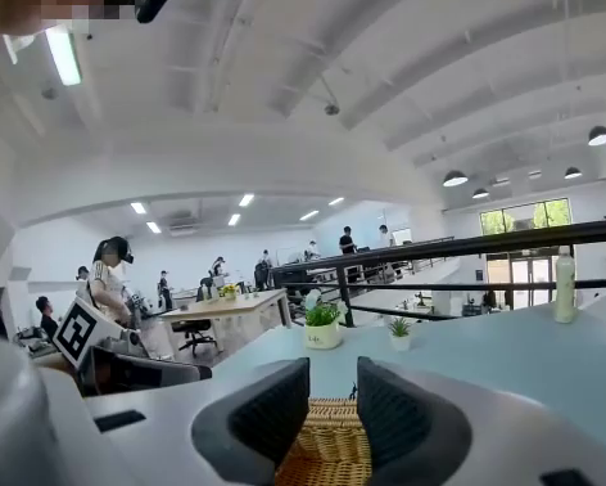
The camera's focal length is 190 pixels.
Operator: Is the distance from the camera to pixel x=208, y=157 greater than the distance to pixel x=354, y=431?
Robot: Yes.
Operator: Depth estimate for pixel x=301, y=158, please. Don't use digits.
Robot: Three hundred thirty-four centimetres.
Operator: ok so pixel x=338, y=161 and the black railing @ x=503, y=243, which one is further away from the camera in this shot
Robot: Pixel x=338, y=161.
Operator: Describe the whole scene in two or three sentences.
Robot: A wide-angle view shows a bright, white-walled indoor space with a high ceiling, where several people are standing or working in the background. In front, a dark two-jawed gripper is over a wicker basket, near a light blue surface with small potted plants and a bottle. A black railing runs along the right side, with large windows beyond it.
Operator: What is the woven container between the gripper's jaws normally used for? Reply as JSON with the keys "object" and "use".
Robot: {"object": "wicker basket", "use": "holding or carrying small items"}
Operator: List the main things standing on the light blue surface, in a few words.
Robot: Two potted plants, a pale green bottle, a wicker basket
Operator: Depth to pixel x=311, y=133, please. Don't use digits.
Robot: Three hundred forty-two centimetres.
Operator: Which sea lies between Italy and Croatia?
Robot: The Adriatic Sea
